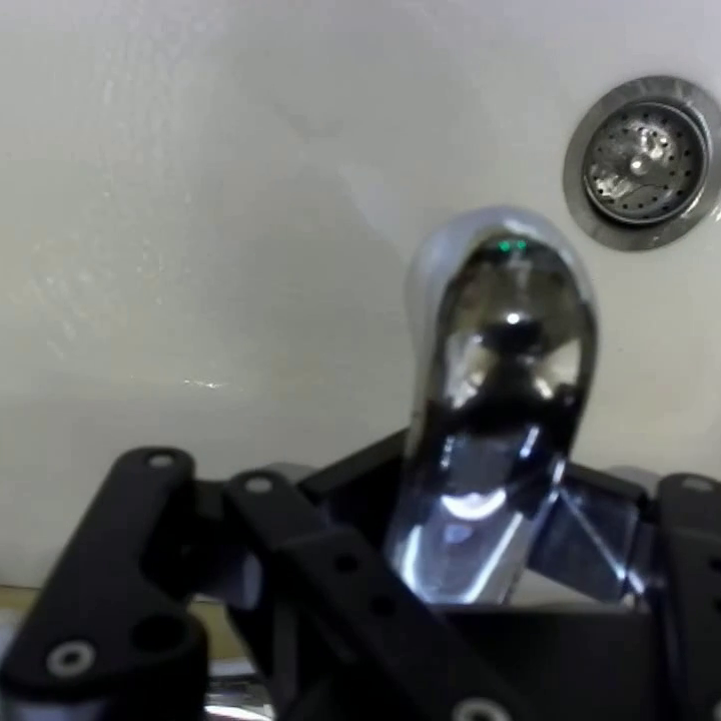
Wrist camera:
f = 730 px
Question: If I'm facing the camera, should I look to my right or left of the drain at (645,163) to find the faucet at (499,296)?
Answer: right

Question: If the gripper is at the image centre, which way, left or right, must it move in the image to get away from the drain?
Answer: left

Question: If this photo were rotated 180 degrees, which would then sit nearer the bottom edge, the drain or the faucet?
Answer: the drain

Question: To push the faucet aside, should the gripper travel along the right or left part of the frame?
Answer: right

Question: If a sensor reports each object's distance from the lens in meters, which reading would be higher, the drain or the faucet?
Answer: the drain

